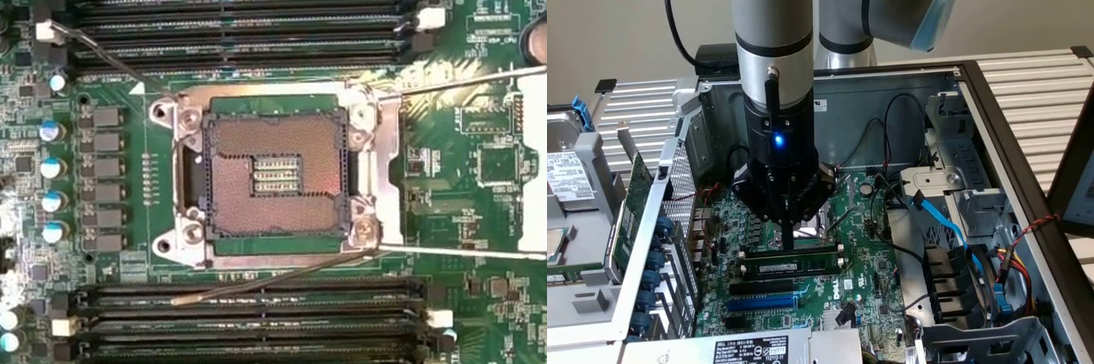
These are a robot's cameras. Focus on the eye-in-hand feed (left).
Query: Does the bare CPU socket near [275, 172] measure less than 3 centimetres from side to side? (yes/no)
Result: No
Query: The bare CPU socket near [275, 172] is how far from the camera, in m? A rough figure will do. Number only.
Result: 0.21
